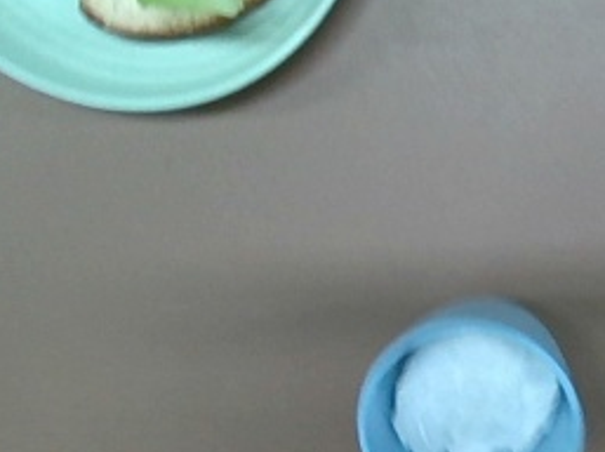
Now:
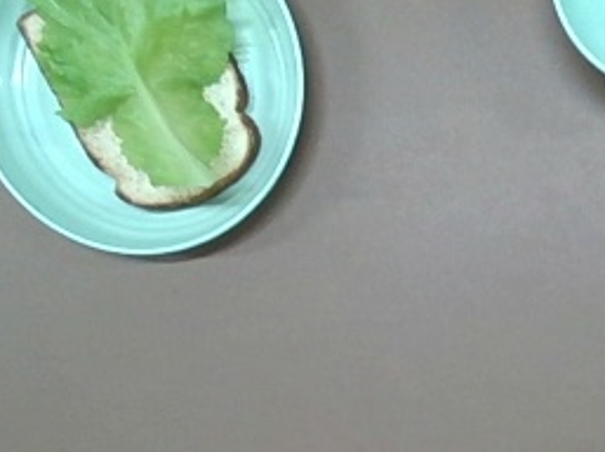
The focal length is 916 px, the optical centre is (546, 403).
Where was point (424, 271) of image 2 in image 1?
[528, 159]
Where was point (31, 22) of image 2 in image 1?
out of view
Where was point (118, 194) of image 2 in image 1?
[84, 11]
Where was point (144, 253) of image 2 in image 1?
[127, 107]
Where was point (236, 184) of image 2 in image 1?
[263, 10]
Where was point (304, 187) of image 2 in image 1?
[362, 22]
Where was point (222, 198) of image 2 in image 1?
[242, 30]
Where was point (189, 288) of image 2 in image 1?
[189, 160]
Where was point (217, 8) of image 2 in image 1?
out of view
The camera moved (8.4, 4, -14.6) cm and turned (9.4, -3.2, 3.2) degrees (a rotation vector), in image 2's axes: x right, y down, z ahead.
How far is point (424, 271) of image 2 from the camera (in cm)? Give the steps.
In image 1: (528, 159)
Lens distortion: small
Without the rotation = (528, 159) rotated by (-9.4, 3.2, -3.2) degrees = (570, 314)
Disparity in x = 570 - 424 = 146 px
Pixels from centre = 570 - 546 = 24 px
Depth = (focal length × move right - pixels from centre × move ahead) / disparity = (916 × 8.4 - 24 × (-14.6)) / 146 = (7694.4 - (-350.4)) / 146 = 8044.8 / 146 = 55.1 cm
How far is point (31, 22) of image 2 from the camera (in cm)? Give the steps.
In image 1: out of view, so can't triangulate
Depth by eye ≈ 51.9 cm
